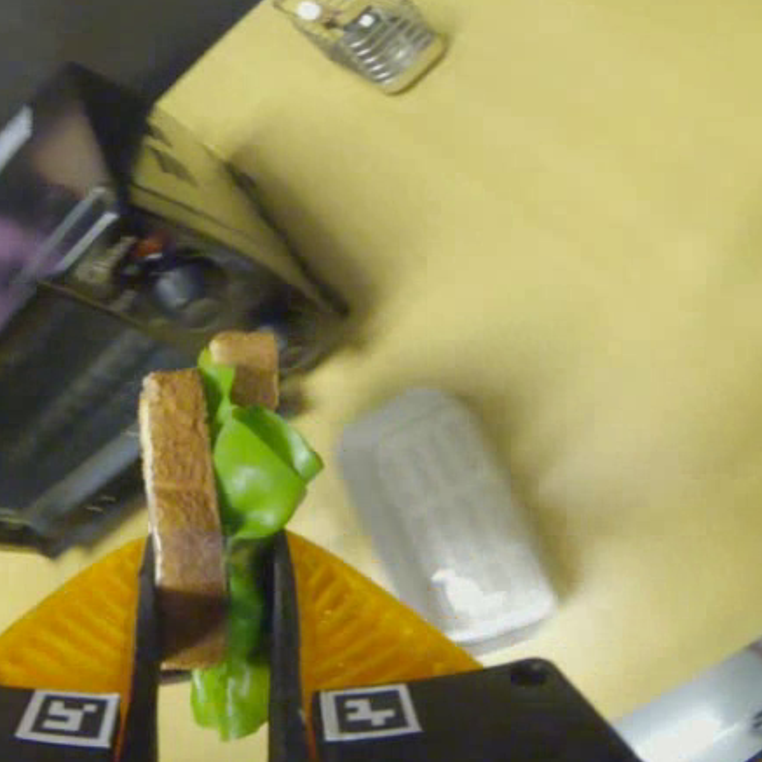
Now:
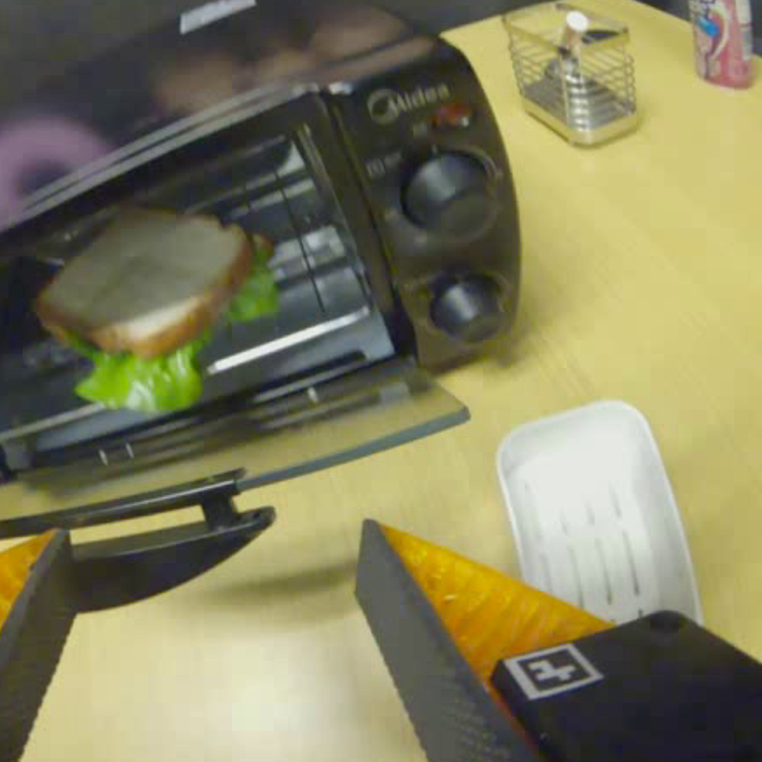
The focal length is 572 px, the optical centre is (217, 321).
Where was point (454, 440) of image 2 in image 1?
[338, 429]
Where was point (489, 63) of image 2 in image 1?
[300, 29]
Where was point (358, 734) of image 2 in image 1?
hidden
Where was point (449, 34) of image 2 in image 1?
[261, 6]
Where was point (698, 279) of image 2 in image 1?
[529, 209]
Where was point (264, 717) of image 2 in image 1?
hidden
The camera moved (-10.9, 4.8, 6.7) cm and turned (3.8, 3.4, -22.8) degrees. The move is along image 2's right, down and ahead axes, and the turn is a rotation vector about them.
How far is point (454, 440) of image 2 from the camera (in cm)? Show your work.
Same point in image 1: (338, 429)
Lens distortion: too large to triangulate
Estimated depth ≈ 27.6 cm
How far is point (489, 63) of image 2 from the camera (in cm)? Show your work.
Same point in image 1: (300, 29)
Lens distortion: too large to triangulate
Estimated depth ≈ 51.6 cm
